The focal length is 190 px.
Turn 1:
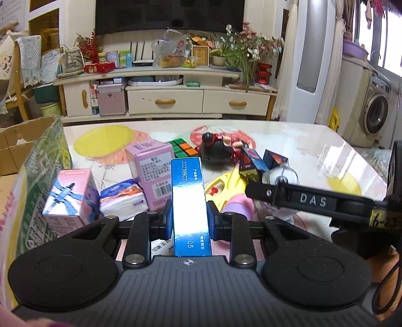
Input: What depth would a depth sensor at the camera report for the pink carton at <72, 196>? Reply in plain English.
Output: I'd estimate 17.1cm.
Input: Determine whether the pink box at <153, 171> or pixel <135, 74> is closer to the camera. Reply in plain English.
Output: The pink box at <153, 171> is closest.
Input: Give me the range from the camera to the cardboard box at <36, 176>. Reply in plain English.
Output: 17.2cm.
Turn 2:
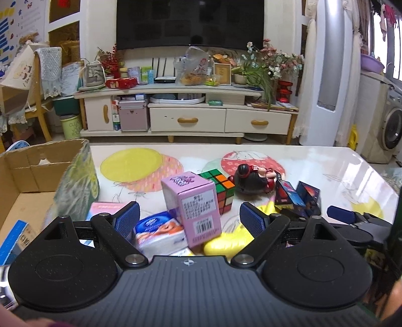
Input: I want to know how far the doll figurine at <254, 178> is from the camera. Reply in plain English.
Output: Approximately 27.8cm.
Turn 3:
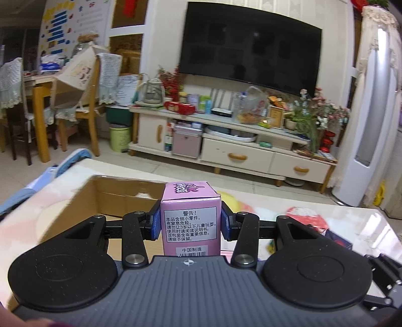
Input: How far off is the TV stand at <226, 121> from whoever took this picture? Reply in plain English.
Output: The depth is 132.0cm.
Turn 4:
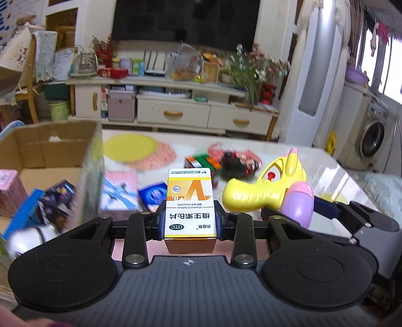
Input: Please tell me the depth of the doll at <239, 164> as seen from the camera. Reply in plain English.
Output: Maybe 38.4cm.
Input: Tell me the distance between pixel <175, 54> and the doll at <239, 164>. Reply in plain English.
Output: My estimate is 112.4cm.
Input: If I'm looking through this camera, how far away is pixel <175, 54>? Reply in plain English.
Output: 118.5cm or so.
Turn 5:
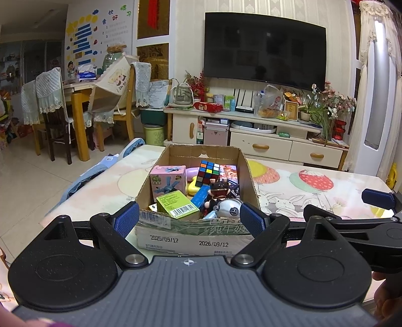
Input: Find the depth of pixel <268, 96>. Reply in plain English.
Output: 137.4cm, roughly.
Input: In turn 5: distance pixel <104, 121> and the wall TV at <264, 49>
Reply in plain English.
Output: Best guess: 160.7cm.
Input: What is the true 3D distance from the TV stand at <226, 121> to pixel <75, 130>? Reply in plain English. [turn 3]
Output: Looks like 141.4cm.
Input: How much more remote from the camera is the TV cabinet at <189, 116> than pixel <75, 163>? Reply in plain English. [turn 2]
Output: 108.7cm more distance.
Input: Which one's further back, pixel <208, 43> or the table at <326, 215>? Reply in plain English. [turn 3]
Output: Pixel <208, 43>, by depth.
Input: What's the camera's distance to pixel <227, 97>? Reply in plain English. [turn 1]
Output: Close to 127.3cm.
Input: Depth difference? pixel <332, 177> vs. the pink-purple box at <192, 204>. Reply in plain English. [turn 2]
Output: It's 16.1cm farther away.
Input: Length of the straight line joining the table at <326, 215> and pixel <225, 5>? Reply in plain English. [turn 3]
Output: Straight line: 156.8cm.
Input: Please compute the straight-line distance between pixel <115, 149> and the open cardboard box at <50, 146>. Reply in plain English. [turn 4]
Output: Around 15.9cm.
